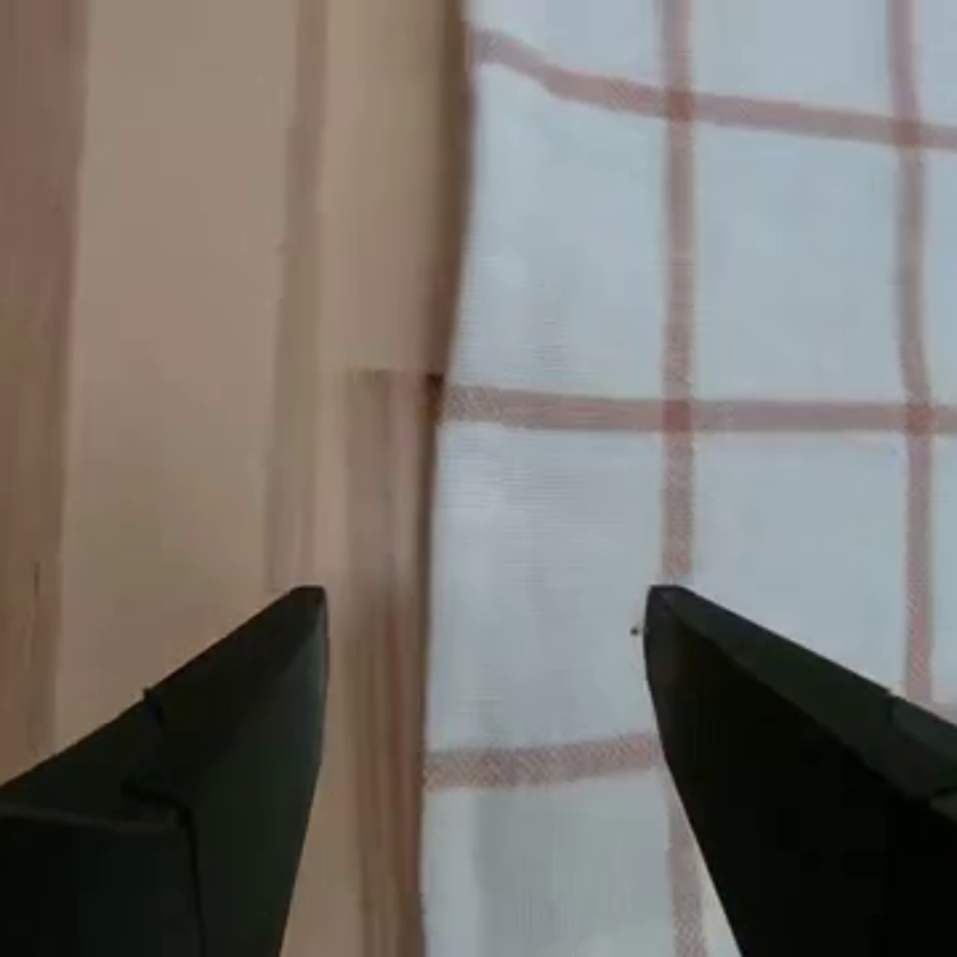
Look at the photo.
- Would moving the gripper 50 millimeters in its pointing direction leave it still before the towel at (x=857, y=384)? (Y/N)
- Y
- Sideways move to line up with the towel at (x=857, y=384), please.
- right 87 millimeters
